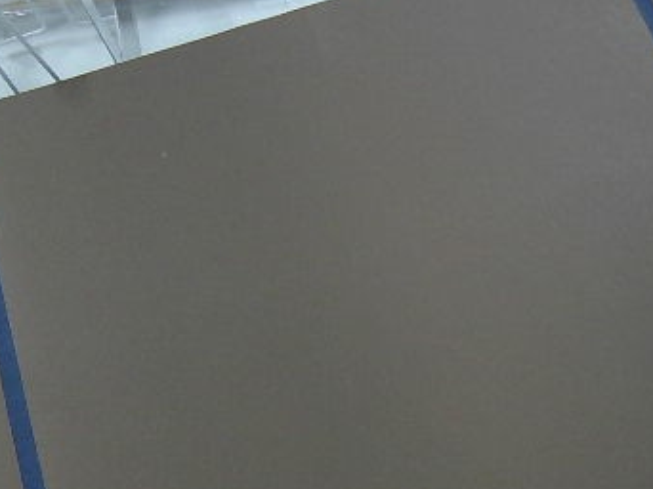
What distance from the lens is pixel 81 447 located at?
463 millimetres

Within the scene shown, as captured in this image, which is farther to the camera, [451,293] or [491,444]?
[451,293]

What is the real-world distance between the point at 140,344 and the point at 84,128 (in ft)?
0.443

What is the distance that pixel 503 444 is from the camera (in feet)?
1.439

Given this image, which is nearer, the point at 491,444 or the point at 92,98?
the point at 491,444

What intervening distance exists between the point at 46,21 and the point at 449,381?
1.327 ft

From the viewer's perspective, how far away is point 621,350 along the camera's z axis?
44.9 centimetres

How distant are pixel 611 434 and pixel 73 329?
0.286 meters

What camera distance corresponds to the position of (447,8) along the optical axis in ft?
1.760

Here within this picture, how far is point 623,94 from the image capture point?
0.503 m

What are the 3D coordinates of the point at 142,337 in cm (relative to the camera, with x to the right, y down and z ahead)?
(-9.6, 4.9, 48.1)

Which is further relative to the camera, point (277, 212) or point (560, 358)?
point (277, 212)

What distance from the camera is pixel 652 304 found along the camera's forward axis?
1.496 ft

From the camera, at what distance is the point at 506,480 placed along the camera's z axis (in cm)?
43.2

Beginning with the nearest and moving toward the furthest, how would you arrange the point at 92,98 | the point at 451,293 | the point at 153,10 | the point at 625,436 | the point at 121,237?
the point at 625,436, the point at 451,293, the point at 121,237, the point at 92,98, the point at 153,10

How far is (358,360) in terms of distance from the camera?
18.24 inches

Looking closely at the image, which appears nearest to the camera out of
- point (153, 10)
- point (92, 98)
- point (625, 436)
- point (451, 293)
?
point (625, 436)

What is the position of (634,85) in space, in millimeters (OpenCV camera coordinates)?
(179, -93, 505)

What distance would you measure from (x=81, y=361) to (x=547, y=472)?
0.248 m

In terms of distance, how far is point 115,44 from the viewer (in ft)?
2.110

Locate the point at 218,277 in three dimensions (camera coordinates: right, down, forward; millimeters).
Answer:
(-58, 18, 489)

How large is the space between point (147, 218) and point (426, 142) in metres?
0.161

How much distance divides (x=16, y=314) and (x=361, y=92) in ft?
0.738
